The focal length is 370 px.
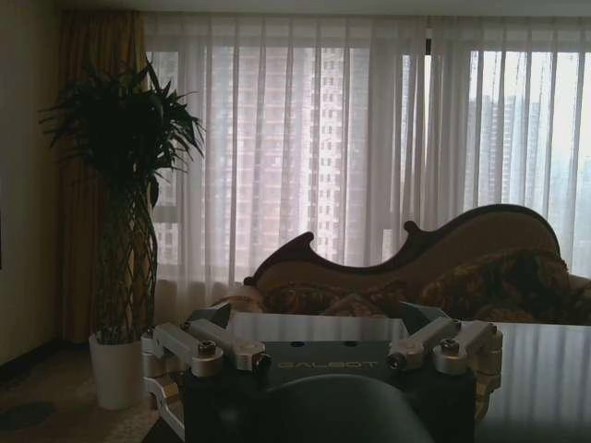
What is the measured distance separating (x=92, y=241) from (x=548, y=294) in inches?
102.75

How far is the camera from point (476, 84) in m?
2.482

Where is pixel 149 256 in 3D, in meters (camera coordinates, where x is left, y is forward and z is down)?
(0.784, 1.933, 0.160)

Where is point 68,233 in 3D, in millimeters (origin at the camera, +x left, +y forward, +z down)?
(1498, 2379, 46)

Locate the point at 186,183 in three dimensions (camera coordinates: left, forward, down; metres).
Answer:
(0.763, 2.540, -0.300)

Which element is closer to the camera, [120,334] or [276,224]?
[120,334]

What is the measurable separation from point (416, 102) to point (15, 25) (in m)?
2.463

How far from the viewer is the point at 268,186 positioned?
8.283 ft

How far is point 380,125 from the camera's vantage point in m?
2.491

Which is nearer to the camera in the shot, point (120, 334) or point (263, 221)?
point (120, 334)

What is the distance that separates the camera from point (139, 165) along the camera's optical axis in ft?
5.906

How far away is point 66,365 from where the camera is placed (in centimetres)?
223.8

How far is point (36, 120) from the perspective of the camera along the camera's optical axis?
219.8 cm

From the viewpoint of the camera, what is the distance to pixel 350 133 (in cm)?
249.7

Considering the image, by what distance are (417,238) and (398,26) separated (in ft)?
4.975

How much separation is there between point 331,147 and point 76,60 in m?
1.761

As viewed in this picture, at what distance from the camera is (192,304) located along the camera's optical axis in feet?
8.383

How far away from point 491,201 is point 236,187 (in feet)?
5.787

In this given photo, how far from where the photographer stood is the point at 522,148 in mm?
2488

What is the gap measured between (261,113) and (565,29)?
2138 mm
